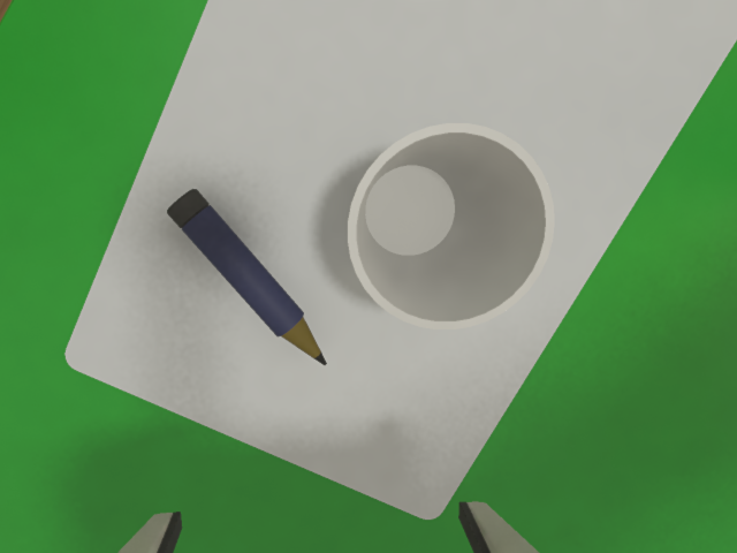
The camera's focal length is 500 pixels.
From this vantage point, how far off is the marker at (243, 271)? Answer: Looks like 0.226 metres.
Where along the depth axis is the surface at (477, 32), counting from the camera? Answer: The camera is 0.232 metres from the surface at (477, 32).
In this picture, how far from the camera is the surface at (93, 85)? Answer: 0.218 metres, roughly.
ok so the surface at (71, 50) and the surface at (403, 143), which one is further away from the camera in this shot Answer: That's the surface at (71, 50).
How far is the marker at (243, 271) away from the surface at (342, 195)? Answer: Roughly 0.060 metres in a straight line.
